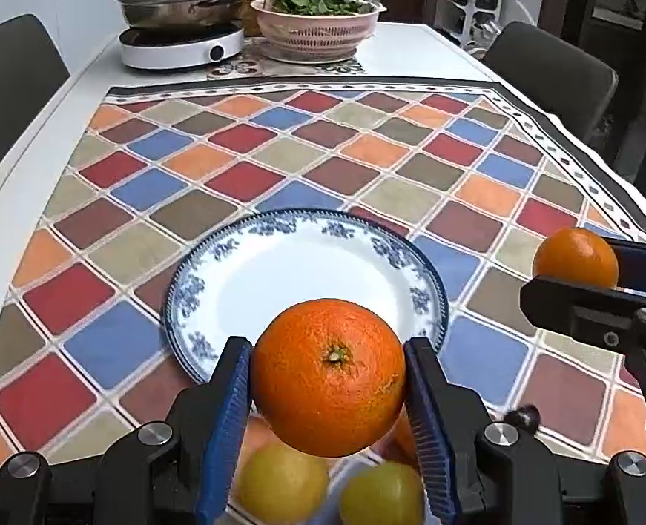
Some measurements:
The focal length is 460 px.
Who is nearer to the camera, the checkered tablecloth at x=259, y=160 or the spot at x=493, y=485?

the spot at x=493, y=485

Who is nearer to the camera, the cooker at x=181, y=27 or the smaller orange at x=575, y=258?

the smaller orange

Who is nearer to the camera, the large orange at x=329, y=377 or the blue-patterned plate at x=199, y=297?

the large orange

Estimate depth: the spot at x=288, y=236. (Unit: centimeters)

~41.0cm

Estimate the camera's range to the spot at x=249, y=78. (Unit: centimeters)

~73.3cm

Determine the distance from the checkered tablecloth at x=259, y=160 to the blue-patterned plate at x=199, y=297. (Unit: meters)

~0.229m

